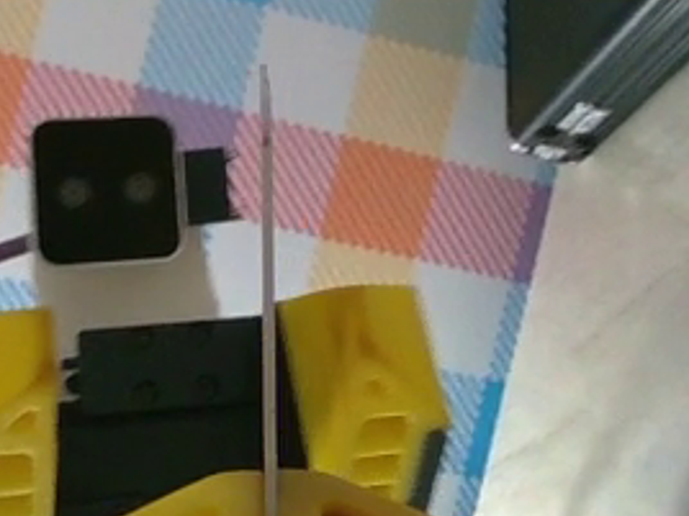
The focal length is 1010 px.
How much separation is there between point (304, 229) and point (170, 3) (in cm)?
22.0

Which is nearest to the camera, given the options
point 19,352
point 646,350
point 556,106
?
point 19,352

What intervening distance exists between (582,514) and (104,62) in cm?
48.6

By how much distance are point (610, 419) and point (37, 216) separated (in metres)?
0.483

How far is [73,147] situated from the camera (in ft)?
0.894

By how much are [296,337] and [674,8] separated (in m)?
0.467

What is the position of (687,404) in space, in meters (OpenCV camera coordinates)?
(0.192, 0.081, 0.597)

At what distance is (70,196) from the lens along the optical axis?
0.893 ft

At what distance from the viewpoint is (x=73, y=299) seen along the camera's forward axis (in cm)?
27.8

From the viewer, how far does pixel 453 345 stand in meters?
0.910

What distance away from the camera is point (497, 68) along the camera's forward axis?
2.903 feet

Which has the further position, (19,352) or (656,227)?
(656,227)

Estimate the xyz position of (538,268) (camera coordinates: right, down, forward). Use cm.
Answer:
(14.9, 0.6, 80.7)

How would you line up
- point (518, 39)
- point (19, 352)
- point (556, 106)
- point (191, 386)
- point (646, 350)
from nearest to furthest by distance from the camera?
point (19, 352), point (191, 386), point (646, 350), point (556, 106), point (518, 39)

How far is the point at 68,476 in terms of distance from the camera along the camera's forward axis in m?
0.245

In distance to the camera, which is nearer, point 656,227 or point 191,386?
point 191,386

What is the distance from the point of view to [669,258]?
2.099ft

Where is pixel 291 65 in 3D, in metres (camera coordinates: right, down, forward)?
(-0.045, -0.162, 0.838)

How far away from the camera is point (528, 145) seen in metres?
0.756

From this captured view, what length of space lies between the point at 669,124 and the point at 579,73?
0.216ft

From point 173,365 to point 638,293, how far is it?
1.525 feet

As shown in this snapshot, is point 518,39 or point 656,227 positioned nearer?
point 656,227

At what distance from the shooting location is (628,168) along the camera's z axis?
0.705 m
